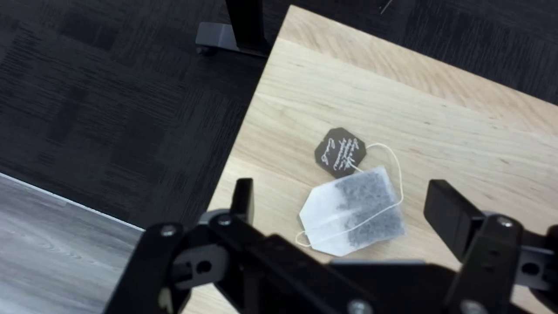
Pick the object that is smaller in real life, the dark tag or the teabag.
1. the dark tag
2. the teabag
1.
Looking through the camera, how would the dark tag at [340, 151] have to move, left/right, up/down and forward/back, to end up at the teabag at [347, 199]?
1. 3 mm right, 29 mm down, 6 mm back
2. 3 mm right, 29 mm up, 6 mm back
1.
